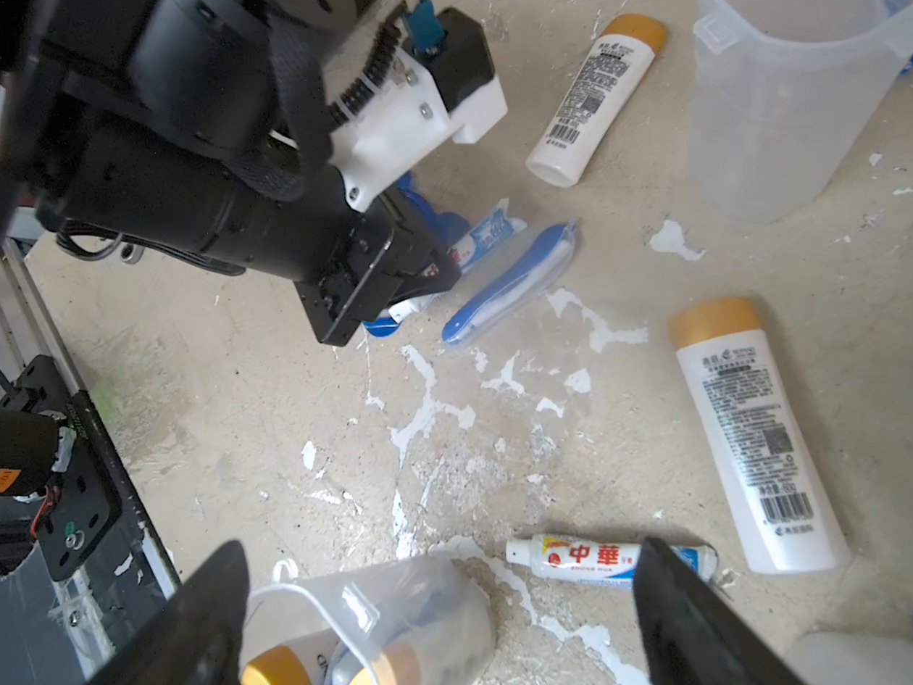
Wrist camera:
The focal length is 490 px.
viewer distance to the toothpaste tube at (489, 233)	327 mm.
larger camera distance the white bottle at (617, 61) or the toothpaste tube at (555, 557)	The white bottle.
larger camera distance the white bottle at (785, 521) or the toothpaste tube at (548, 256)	The toothpaste tube.
